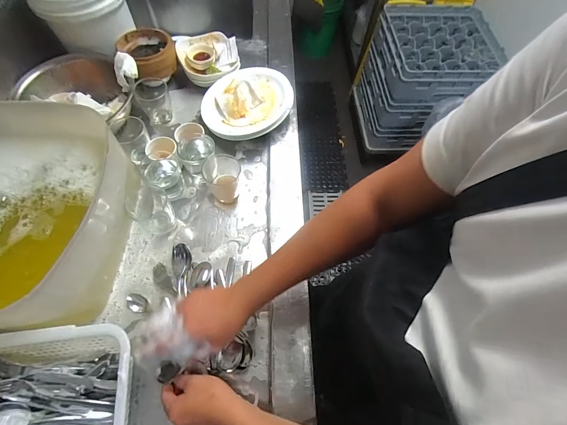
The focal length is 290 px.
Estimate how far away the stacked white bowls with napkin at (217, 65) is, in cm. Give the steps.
Endpoints: (179, 63), (238, 51)
Real span ≈ 16.8 cm
Span in the image = √((238 - 179)² + (63 - 51)²) = 60 px
Distance from the camera = focal length × real span / span in the image = 290 × 16.8 / 60 = 81.2 cm
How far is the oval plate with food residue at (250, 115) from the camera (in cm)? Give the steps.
Endpoints: (200, 104), (293, 103)
Real span ≈ 23.5 cm
Span in the image = √((293 - 200)² + (104 - 103)²) = 93 px
Distance from the camera = focal length × real span / span in the image = 290 × 23.5 / 93 = 73.3 cm
